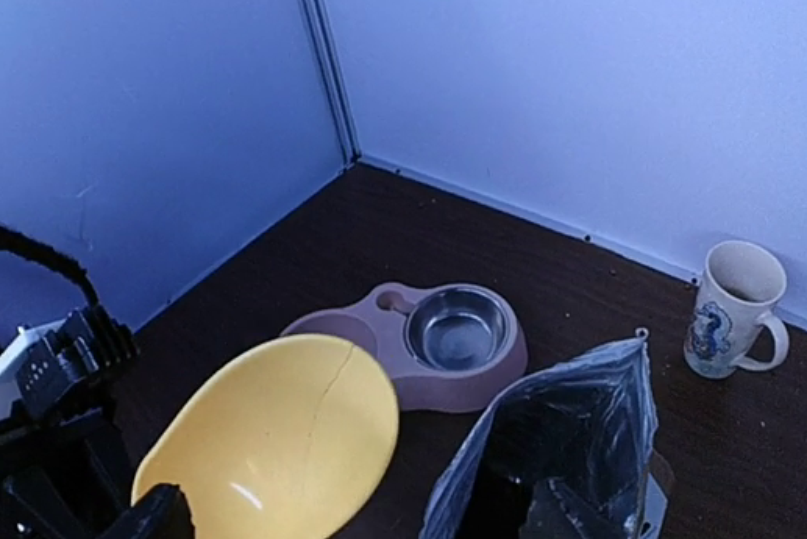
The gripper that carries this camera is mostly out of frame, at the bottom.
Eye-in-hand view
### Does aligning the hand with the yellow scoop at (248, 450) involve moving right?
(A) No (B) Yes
A

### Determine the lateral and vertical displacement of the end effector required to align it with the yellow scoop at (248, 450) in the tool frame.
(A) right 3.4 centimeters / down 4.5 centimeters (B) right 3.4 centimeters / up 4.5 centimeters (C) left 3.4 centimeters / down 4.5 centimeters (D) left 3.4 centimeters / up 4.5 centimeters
C

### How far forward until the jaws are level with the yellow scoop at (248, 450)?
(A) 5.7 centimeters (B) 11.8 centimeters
A

